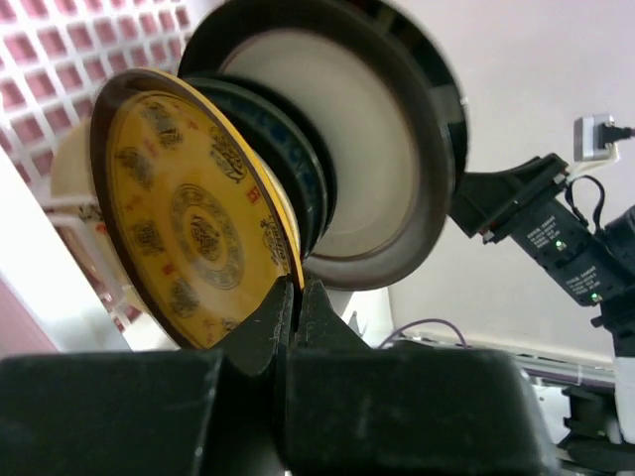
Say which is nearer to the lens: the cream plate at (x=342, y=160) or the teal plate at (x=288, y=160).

The nearer one is the teal plate.

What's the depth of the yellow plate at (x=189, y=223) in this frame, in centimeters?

The depth is 19.3 cm.

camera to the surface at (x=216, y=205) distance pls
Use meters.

It's about 0.177 m away.

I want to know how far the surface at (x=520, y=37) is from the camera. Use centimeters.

Its depth is about 57.4 cm.

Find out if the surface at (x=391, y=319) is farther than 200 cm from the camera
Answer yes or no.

no

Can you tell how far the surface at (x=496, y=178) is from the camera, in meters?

It's about 0.357 m away.

